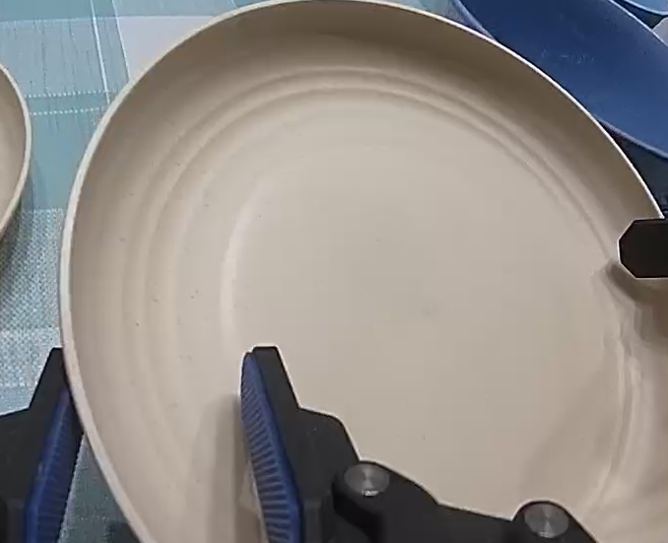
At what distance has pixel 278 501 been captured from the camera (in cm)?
8.7

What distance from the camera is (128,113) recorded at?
0.447ft

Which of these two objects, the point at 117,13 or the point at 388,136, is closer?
the point at 388,136

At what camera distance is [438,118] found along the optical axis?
0.202 metres

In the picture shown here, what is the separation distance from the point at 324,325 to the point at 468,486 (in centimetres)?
5.8

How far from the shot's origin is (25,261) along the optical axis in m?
0.198

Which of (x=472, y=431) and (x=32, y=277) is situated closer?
(x=472, y=431)

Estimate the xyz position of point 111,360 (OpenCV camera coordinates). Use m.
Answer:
(-0.046, 0.019, 0.120)

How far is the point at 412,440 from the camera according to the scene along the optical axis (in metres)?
0.152

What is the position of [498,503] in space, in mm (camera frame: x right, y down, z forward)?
(46, 61, 150)

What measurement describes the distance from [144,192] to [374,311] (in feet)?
0.228

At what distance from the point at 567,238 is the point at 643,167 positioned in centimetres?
5.2

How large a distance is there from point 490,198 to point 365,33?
0.068m

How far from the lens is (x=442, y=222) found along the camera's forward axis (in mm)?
187

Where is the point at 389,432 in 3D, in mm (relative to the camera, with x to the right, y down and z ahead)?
(16, 41, 151)

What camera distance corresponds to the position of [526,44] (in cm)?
32.9

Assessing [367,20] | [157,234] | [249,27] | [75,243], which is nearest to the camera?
[75,243]

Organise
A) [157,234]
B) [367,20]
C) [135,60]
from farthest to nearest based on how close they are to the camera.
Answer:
1. [135,60]
2. [367,20]
3. [157,234]

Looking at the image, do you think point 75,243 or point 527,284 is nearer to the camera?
point 75,243

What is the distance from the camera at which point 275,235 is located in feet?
0.533

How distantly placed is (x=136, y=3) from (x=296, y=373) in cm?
27.1

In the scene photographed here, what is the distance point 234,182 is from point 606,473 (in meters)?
0.139

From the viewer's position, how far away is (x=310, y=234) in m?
0.167
